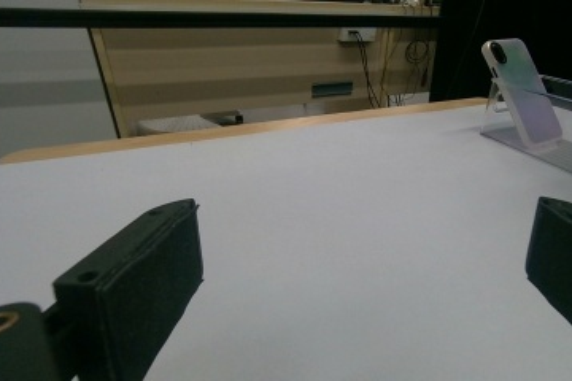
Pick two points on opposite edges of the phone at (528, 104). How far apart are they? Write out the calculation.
Actual span ≈ 14.8 cm
Opposite edges: (500, 41), (547, 145)
Span in pixels = sqrt((547 - 500)^2 + (145 - 41)^2) = 114 px
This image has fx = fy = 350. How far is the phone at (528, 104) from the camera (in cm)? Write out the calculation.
Distance = focal length * actual span / span in pixels = 350 * 14.8 / 114 = 45.4 cm
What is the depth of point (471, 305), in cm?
20.3
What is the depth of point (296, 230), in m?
0.261
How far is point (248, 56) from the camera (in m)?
1.363
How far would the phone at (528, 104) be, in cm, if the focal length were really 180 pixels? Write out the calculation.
Distance = focal length * actual span / span in pixels = 180 * 14.8 / 114 = 23.4 cm
